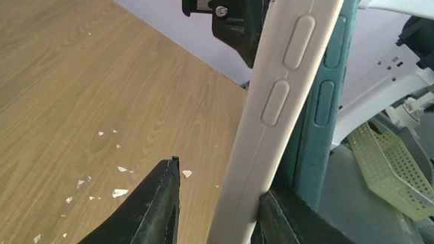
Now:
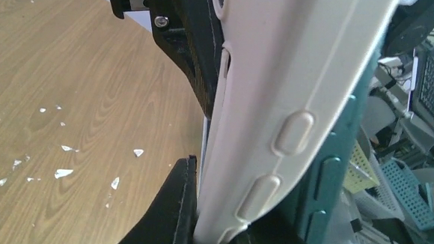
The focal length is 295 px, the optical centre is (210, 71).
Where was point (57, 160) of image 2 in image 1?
[115, 180]
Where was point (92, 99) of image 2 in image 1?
[143, 123]
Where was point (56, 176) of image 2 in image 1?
[114, 195]
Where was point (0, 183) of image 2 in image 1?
[67, 200]
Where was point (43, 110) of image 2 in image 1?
[101, 133]
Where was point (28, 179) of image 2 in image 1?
[90, 197]
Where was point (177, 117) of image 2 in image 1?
[223, 139]
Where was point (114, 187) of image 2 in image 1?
hidden
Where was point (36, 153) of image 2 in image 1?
[96, 173]
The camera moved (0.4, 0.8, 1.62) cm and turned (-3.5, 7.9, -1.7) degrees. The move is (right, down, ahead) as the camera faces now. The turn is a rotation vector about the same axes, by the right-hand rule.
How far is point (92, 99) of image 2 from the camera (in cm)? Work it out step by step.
In image 1: (143, 123)
Lens distortion: small
Corrected for the turn = (143, 123) rotated by (3.5, -7.9, 1.7) degrees = (98, 104)
Shift in x = 98 - 92 = 6 px, too small to triangulate
Depth by eye ~ 45.9 cm
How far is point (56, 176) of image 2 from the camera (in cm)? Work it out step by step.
In image 1: (114, 195)
Lens distortion: small
Corrected for the turn = (114, 195) rotated by (3.5, -7.9, 1.7) degrees = (66, 177)
Shift in x = 66 - 56 = 10 px
Pixels from centre = 66 - 210 = -144 px
Depth = (focal length * move right - pixels from centre * move ahead) / shift = (295 * 0.4 - (-144) * 1.62) / 10 = (118 - (-233.28)) / 10 = 351.28 / 10 = 35.1 cm
